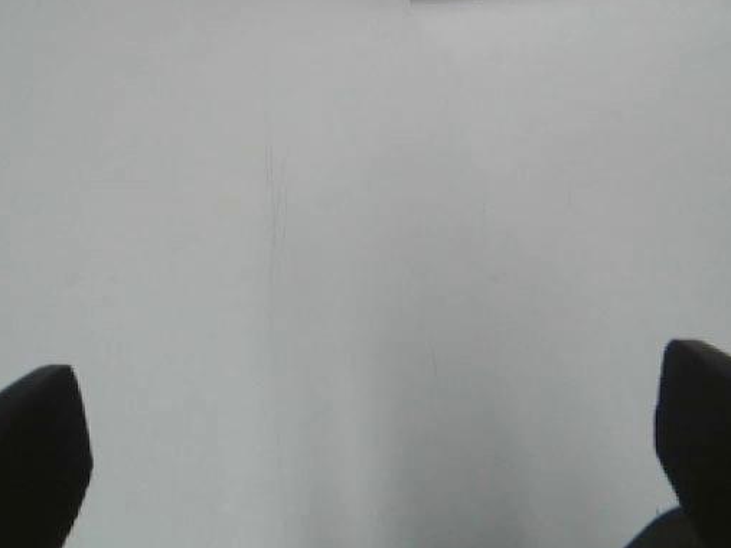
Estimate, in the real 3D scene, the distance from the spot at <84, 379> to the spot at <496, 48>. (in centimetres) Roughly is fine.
32 cm

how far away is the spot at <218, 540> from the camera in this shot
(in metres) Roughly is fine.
0.35 m

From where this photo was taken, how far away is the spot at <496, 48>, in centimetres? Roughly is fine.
45 cm

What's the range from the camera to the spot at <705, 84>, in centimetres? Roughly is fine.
44 cm

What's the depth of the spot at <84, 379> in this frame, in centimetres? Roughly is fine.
38 cm

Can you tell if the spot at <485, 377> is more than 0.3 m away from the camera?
yep

